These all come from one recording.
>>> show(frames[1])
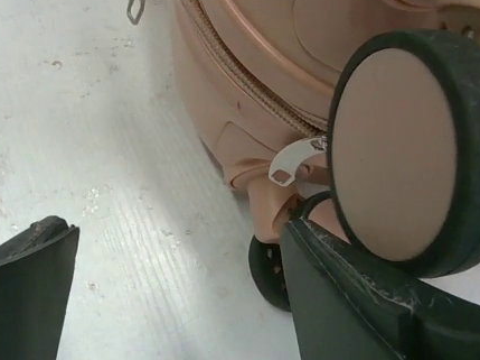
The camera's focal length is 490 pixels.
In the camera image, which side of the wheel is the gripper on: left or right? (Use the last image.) Left
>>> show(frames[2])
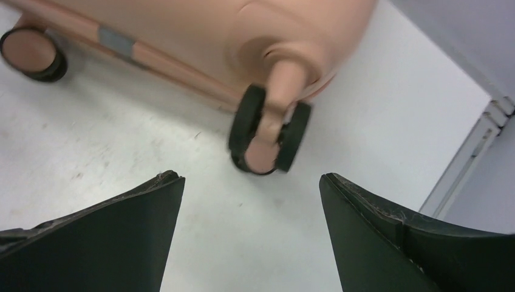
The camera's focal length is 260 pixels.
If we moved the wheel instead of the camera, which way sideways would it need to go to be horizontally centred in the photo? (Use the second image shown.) Right
